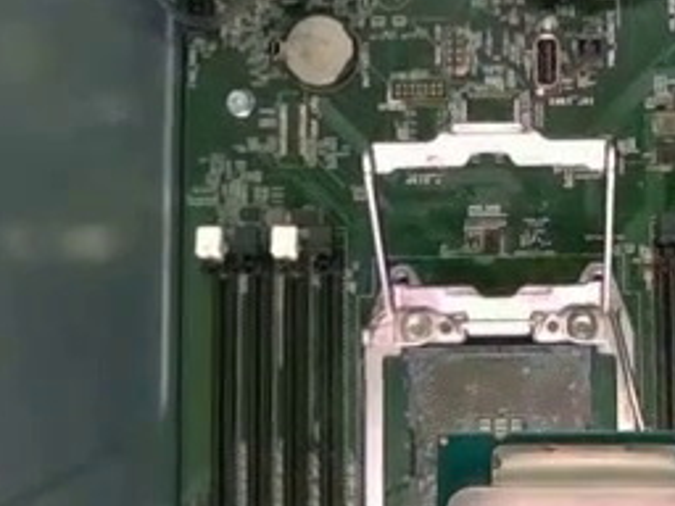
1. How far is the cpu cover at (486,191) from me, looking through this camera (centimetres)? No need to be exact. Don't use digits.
Thirty centimetres.
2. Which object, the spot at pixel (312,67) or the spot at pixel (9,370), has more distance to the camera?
The spot at pixel (312,67).
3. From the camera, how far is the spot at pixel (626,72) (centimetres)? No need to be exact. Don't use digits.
Twenty-nine centimetres.
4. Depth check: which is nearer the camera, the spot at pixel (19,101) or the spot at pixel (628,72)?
The spot at pixel (19,101).
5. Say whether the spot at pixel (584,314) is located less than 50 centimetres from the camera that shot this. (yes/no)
Yes.
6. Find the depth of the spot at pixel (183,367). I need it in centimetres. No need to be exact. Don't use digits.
Thirty-one centimetres.
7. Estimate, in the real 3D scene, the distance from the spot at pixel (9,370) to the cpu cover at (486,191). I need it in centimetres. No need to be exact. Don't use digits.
Thirteen centimetres.
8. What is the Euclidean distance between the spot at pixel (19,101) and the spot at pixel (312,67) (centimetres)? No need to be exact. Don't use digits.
Ten centimetres.
